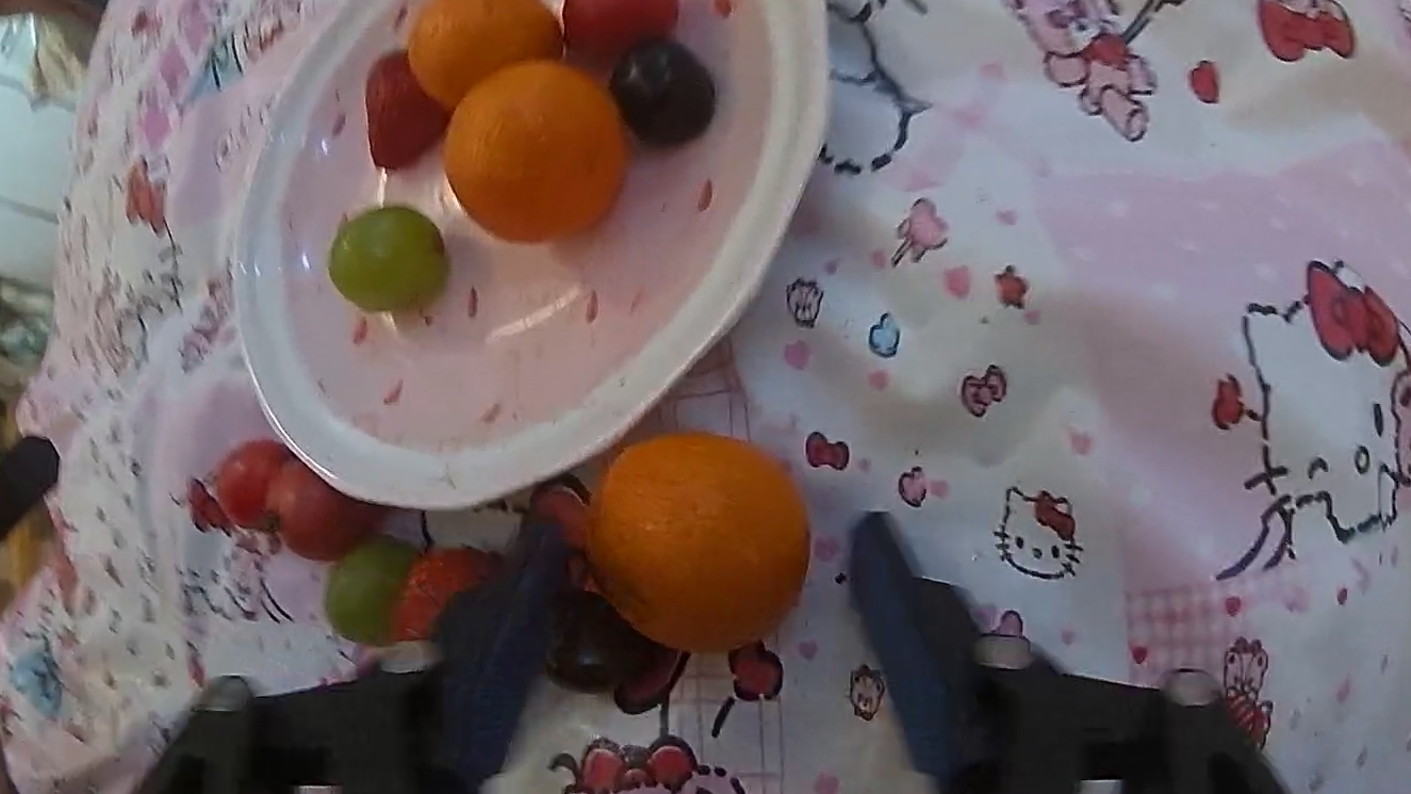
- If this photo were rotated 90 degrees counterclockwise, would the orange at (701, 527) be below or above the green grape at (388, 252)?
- above
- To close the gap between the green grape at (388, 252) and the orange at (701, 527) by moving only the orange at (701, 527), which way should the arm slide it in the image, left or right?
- left
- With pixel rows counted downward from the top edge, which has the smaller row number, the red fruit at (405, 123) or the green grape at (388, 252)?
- the red fruit
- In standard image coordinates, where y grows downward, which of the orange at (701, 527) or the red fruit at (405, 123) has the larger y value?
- the orange
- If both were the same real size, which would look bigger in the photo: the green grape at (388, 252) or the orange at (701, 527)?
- the orange
